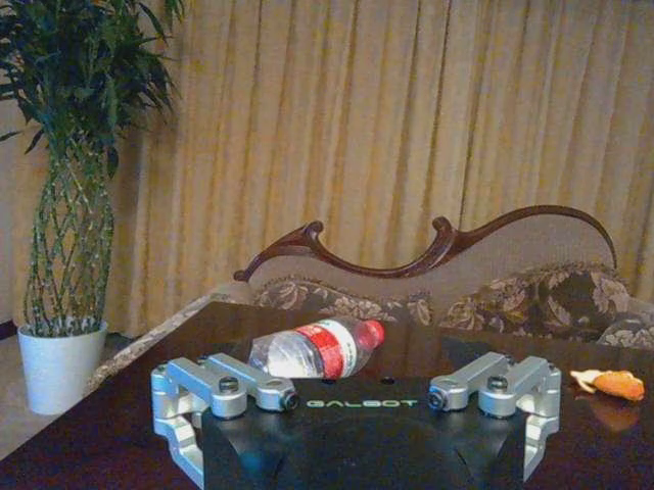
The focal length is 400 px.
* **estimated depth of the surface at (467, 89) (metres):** 2.2
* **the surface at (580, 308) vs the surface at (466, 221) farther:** surface at (466, 221)
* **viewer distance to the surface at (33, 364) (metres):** 1.6
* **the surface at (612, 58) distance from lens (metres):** 2.2
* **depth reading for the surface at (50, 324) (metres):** 1.7
